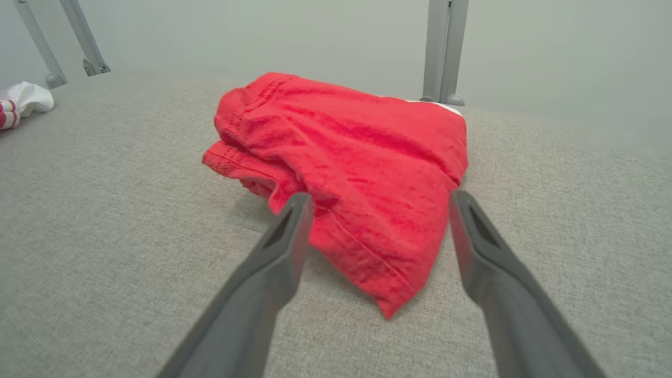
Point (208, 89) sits 19 inches from the camera.
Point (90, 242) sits 10 inches from the camera.
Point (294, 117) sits 10 inches from the camera.
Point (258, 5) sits 30 inches from the camera.
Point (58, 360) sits 8 inches from the camera.
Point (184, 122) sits 16 inches from the camera.
